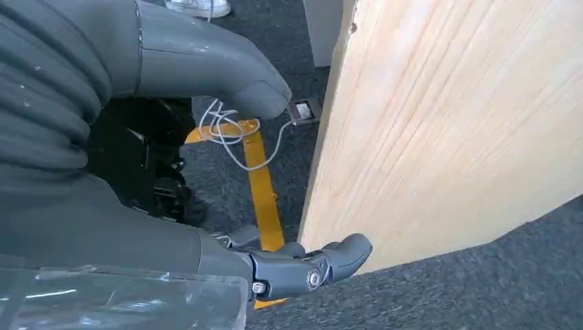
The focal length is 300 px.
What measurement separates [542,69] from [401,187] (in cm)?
18.4

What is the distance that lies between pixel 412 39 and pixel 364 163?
0.140 m

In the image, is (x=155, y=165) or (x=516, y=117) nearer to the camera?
(x=516, y=117)

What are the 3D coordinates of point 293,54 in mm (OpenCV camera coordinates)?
(9, -513, 1353)

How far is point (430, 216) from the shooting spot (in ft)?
1.682

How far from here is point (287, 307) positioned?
2.459ft

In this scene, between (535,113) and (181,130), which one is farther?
(181,130)

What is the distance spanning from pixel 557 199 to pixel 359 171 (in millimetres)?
586

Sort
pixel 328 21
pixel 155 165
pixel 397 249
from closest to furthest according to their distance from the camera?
pixel 155 165 → pixel 397 249 → pixel 328 21

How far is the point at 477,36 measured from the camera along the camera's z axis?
196 millimetres

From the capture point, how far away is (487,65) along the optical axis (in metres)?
0.223

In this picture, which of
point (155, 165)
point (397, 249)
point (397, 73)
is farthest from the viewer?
point (397, 249)

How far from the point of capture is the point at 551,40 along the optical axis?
0.711 feet

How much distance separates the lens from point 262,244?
84.0 cm

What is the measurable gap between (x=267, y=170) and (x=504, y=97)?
0.771 metres

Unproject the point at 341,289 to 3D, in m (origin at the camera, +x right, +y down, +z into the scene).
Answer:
(0.131, 0.325, 0.786)

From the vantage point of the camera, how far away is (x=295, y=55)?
1.350 meters

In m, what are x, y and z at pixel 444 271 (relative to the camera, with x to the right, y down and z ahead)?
(0.428, 0.295, 0.830)

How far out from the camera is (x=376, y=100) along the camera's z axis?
0.742ft

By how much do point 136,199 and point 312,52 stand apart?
3.728 feet

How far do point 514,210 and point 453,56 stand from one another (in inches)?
22.33

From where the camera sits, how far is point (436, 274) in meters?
0.823

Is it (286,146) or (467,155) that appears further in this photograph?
(286,146)
